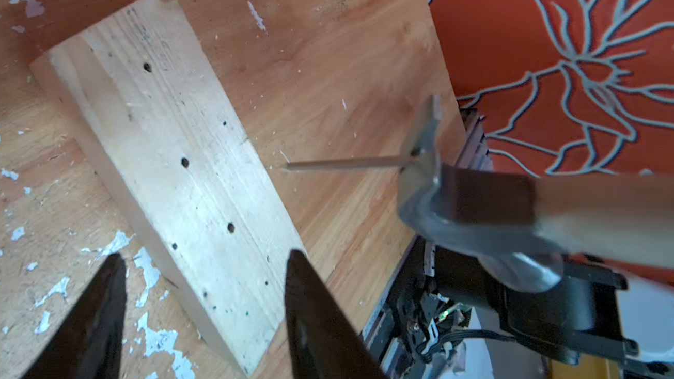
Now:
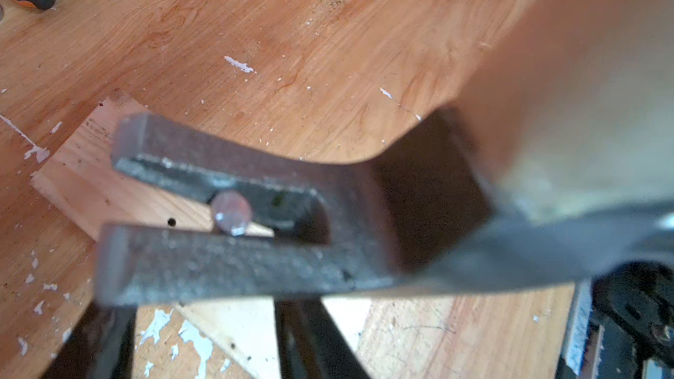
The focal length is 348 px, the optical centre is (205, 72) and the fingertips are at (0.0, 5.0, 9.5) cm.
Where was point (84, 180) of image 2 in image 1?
[110, 80]
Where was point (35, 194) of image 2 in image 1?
[30, 62]
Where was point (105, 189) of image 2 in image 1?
[130, 100]
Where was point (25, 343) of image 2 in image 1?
out of view
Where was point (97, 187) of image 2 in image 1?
[123, 94]
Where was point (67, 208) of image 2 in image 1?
[85, 106]
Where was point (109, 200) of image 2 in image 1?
[132, 115]
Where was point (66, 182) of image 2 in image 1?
[89, 72]
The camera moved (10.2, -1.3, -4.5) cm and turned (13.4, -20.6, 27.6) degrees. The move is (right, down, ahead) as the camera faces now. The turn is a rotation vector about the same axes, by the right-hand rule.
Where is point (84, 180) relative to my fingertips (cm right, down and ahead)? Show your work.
In image 1: (110, 80)
Lens distortion: small
Without the rotation = (110, 80) rotated by (-13.4, 20.6, -27.6) degrees = (267, 174)
Shift in x = 267 - 84 = 183 px
Pixels from centre = 267 - 205 = 62 px
Depth = (focal length * move right - pixels from centre * move ahead) / shift = (348 * 10.2 - 62 * (-4.5)) / 183 = (3549.6 - (-279)) / 183 = 3828.6 / 183 = 20.9 cm
Right of the camera ≈ -7.3 cm
Down from the camera ≈ 6.1 cm
From the fingertips = (right, down, depth) - fingertips = (-7.3, 6.1, 20.9) - (0.0, 5.0, 9.5) = (-7.3, 1.1, 11.4) cm
If I closed now, would that point be between the fingertips? no
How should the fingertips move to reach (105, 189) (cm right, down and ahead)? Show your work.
In image 1: (130, 100)
Lens distortion: small
Without the rotation = (130, 100) rotated by (-13.4, 20.6, -27.6) degrees = (295, 186)
Shift in x = 295 - 105 = 190 px
Pixels from centre = 295 - 205 = 90 px
Depth = (focal length * move right - pixels from centre * move ahead) / shift = (348 * 10.2 - 90 * (-4.5)) / 190 = (3549.6 - (-405)) / 190 = 3954.6 / 190 = 20.8 cm
Right of the camera ≈ -6.0 cm
Down from the camera ≈ 6.6 cm
From the fingertips = (right, down, depth) - fingertips = (-6.0, 6.6, 20.8) - (0.0, 5.0, 9.5) = (-6.0, 1.6, 11.3) cm
If I closed now, would that point be between the fingertips? no
